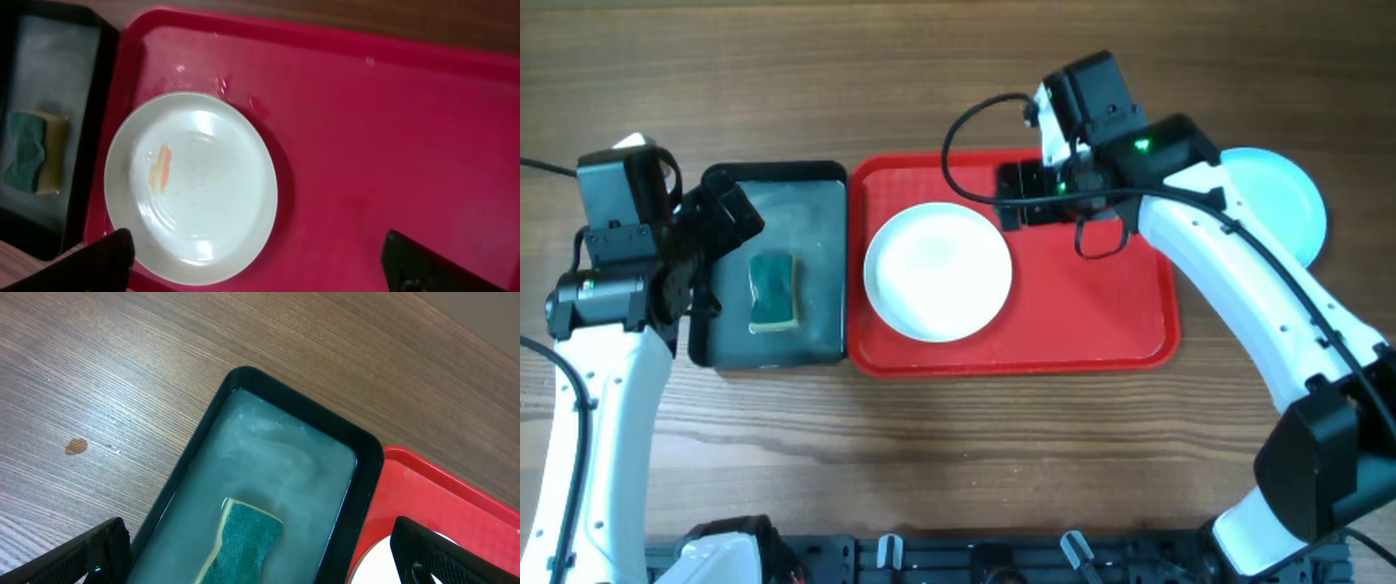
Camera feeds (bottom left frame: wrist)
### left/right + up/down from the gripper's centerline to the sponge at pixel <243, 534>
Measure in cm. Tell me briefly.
Approximately 1.5 cm to the left and 11.3 cm down.

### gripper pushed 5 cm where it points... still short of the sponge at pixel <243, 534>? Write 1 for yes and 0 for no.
1

